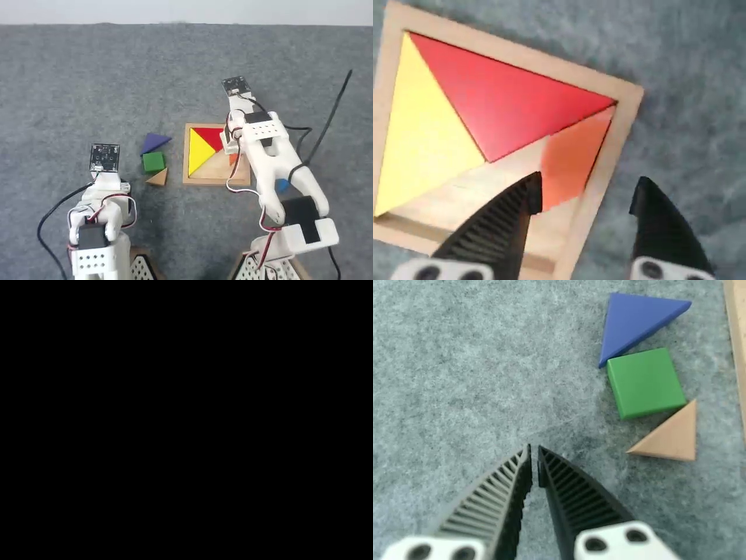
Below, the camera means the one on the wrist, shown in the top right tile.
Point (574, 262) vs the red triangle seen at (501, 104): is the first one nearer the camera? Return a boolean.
false
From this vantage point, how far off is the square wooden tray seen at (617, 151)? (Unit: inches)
Close to 5.1 inches.
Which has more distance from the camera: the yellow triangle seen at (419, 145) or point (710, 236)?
Point (710, 236) is farther.
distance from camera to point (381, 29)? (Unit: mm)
It's 126 millimetres away.
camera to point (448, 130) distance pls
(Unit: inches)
Close to 5.0 inches.
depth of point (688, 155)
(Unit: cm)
About 14.2 centimetres.
